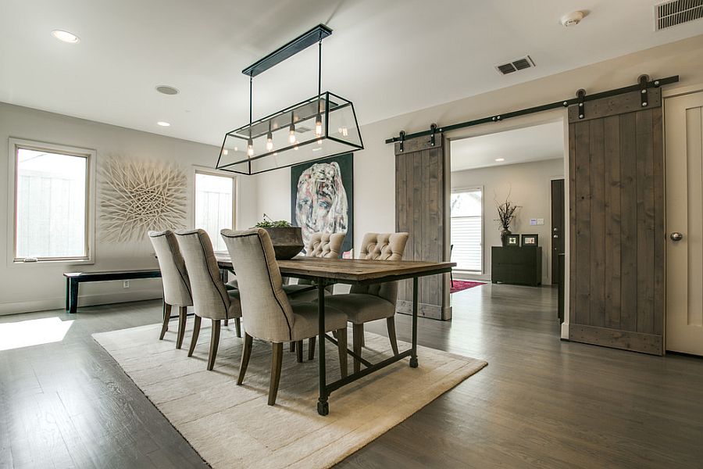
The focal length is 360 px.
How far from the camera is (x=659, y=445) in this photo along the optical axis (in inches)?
64.2

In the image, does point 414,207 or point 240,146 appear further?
point 414,207

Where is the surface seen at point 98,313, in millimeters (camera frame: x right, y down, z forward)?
(-3271, 1013, 4605)

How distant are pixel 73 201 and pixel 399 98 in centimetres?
472

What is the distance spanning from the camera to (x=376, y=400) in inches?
81.9

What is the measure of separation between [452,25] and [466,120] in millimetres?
1531

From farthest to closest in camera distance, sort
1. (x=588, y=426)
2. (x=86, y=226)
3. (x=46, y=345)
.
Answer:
(x=86, y=226)
(x=46, y=345)
(x=588, y=426)

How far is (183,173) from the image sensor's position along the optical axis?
19.9ft

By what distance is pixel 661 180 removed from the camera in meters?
2.92

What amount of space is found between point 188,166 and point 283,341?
5089 millimetres

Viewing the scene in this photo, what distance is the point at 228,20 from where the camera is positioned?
8.72 feet

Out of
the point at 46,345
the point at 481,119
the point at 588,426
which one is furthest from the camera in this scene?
the point at 481,119

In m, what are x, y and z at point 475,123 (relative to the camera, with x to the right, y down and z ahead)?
(1.38, -1.24, 3.97)

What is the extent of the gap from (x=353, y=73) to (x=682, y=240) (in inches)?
126

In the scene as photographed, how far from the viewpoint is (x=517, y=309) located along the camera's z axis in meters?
4.88

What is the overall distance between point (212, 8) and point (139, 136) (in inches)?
150

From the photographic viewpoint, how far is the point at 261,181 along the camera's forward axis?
7.10 meters

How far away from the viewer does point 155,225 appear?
5.74m

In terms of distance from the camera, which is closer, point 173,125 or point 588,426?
point 588,426

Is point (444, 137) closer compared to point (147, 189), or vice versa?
point (444, 137)

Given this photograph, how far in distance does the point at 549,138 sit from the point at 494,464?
18.5 feet

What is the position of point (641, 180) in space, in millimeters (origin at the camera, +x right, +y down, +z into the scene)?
(2442, -457, 3004)

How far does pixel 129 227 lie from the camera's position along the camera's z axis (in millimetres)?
5457
